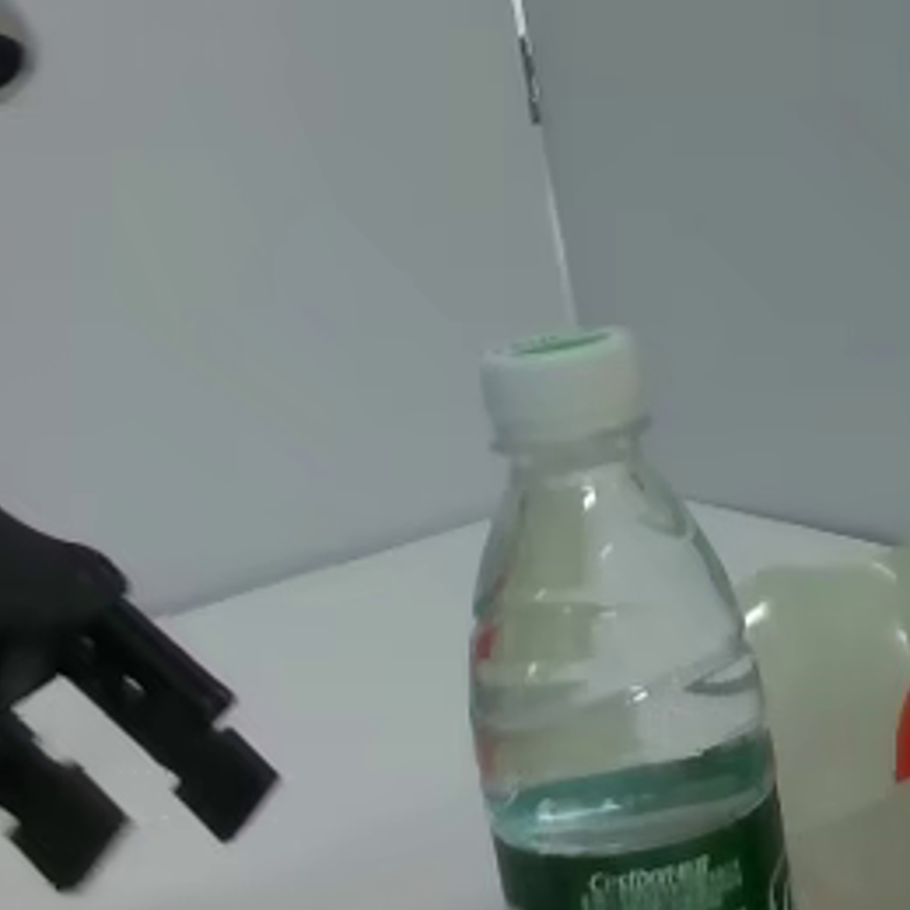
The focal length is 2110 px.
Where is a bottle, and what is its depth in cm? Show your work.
Position in the image: (617, 687)
Opposite edges: (477, 753), (760, 708)
Size in pixels = sqrt((760 - 477)^2 + (753 - 708)^2) = 287 px
Physical size ≈ 5.7 cm
Distance from the camera = focal length * physical size / size in pixels = 2110 * 5.7 / 287 = 41.9 cm
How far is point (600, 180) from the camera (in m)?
1.005
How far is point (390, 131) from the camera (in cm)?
100.2
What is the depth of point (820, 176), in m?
0.859
